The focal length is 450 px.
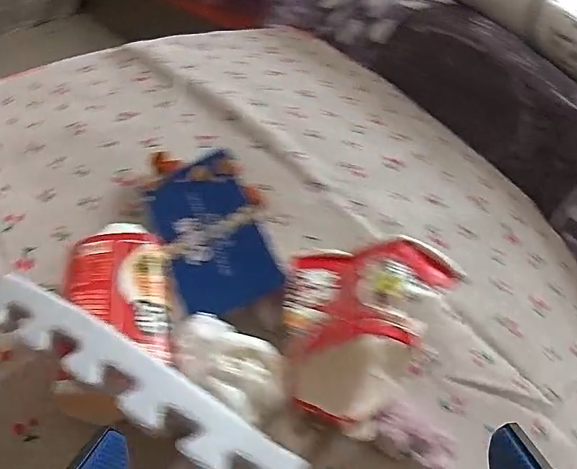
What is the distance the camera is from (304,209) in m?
0.288

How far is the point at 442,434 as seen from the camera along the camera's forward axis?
0.201 meters

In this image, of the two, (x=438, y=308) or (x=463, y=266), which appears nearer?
(x=438, y=308)

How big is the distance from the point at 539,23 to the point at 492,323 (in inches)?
15.16

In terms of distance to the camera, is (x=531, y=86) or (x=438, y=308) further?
(x=531, y=86)

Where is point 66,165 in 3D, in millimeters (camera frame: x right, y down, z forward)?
(-159, -54, 291)

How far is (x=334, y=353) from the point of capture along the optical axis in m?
0.159

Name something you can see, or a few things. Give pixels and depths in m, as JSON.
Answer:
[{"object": "foam strip", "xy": [138, 363], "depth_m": 0.146}]

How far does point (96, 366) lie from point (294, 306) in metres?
0.088

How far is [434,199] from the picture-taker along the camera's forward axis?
323mm

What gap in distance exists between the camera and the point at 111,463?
0.296 feet

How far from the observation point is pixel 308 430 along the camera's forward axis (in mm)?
178

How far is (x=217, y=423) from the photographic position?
0.136 m

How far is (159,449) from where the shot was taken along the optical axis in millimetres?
176

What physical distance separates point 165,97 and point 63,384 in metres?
0.273

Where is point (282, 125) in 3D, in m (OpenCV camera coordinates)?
(-0.005, -0.086, 0.345)

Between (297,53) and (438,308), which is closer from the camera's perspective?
(438,308)

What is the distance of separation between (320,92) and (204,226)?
224 millimetres
